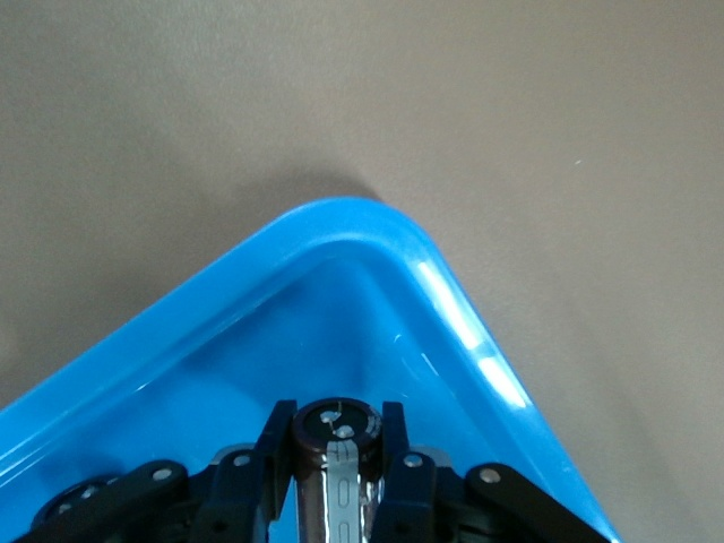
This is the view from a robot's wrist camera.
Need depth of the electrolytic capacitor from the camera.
124 millimeters.
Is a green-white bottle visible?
No.
